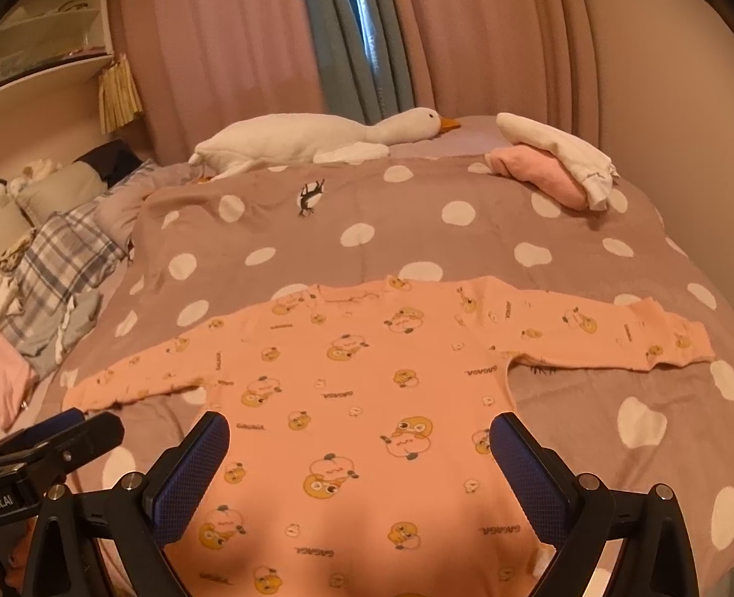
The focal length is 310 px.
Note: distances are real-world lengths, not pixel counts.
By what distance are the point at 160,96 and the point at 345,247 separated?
61.71 inches

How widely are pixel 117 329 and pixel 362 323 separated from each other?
54.3cm

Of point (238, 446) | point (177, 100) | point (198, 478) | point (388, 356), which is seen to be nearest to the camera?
point (198, 478)

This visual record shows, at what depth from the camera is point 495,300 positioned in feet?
1.270

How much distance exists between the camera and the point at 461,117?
1186 mm

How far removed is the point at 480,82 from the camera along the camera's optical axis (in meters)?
1.073

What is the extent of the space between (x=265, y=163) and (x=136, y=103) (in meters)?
1.105

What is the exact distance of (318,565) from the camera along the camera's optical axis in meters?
0.177

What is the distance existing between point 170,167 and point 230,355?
1.132 metres

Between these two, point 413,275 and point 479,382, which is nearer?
point 479,382

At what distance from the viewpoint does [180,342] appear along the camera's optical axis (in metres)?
0.440

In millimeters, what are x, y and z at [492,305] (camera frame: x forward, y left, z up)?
(382, -161, -7)

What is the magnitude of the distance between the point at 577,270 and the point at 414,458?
1.254 ft

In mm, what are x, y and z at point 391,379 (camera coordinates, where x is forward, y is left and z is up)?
(323, -26, -85)

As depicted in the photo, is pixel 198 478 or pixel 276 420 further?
pixel 276 420

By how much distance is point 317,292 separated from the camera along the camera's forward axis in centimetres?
47.1

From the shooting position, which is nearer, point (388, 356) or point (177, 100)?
point (388, 356)

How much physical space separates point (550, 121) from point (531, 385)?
4.703 ft

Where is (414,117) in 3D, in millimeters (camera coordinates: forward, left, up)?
(957, -167, 633)

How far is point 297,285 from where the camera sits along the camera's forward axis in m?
0.511

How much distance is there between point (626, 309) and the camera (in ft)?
1.084

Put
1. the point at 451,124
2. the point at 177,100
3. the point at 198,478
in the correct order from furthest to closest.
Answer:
1. the point at 177,100
2. the point at 451,124
3. the point at 198,478

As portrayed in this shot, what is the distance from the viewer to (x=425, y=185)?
0.635m
